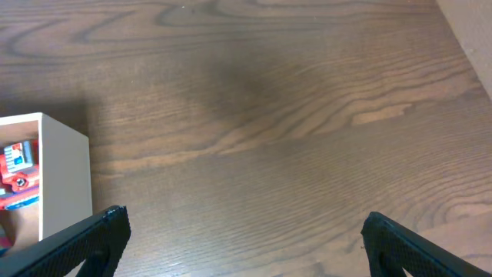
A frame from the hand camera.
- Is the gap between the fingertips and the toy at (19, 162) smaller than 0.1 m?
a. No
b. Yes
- a
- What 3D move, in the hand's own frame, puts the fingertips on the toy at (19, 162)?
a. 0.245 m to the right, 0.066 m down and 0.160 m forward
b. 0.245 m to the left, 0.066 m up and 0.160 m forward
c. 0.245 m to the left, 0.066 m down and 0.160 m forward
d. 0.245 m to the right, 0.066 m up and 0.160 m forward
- c
